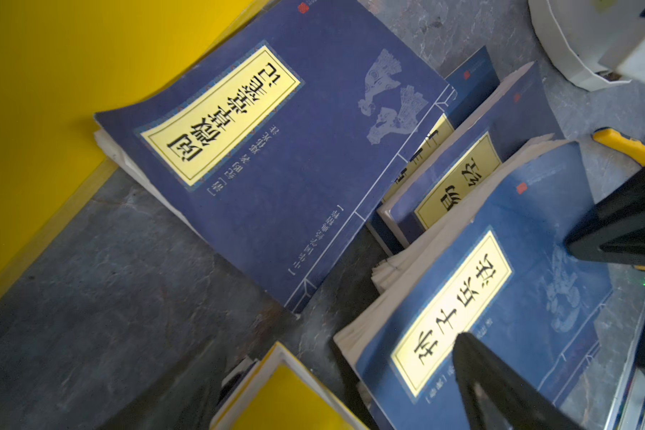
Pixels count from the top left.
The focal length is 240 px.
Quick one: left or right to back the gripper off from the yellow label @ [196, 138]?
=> right
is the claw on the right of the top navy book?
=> yes
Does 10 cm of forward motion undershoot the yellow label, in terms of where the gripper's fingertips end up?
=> no
